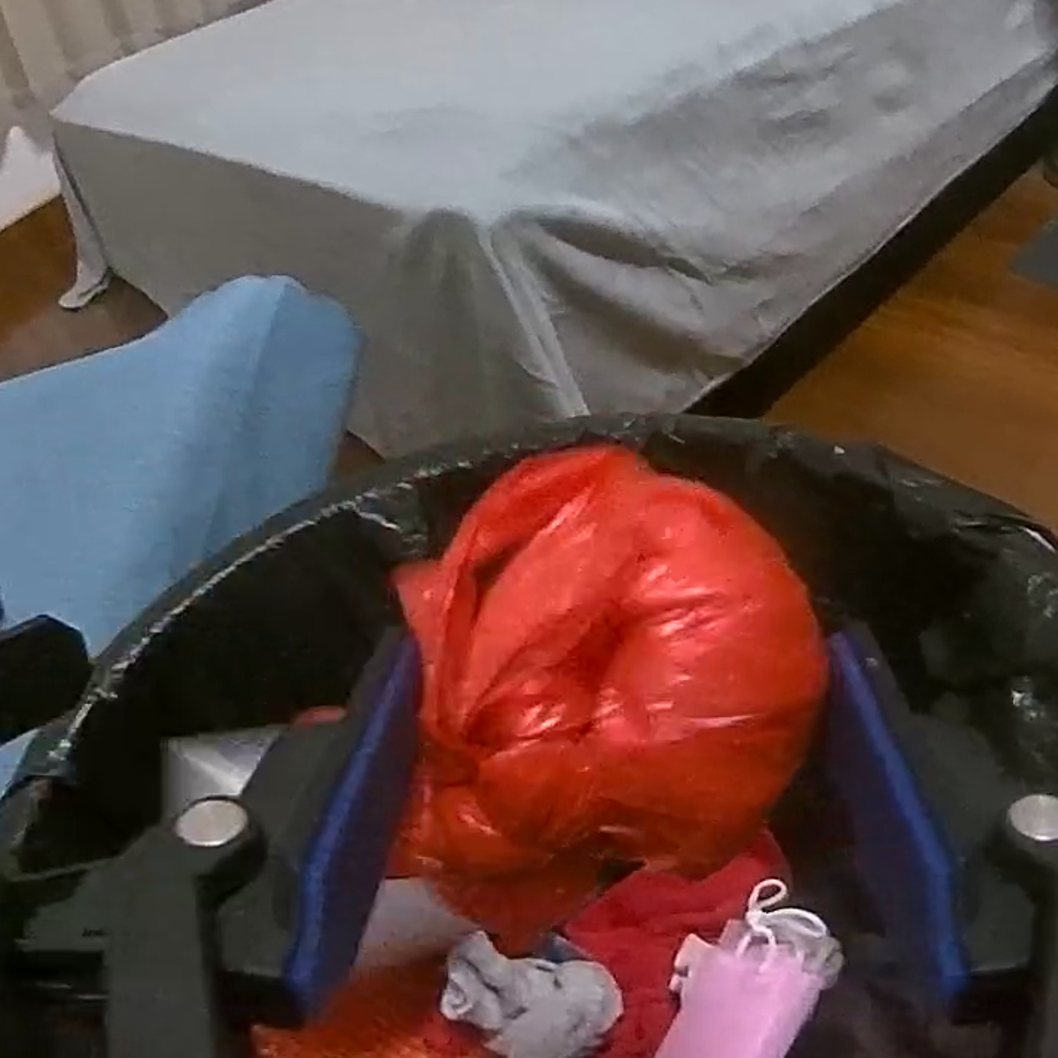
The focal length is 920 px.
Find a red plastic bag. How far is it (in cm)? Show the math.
Position in the image: (619, 640)
Opposite edges: (423, 690), (822, 694)
Apparent size = sqrt((822 - 423)^2 + (694 - 690)^2) = 399 px
Real size: about 4.9 cm
Distance = focal length * real size / apparent size = 920 * 4.9 / 399 = 11.3 cm
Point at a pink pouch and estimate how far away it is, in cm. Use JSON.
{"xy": [752, 996], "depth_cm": 25.4}
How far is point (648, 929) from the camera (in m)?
0.30
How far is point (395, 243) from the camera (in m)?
0.82
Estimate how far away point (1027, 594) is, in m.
0.23
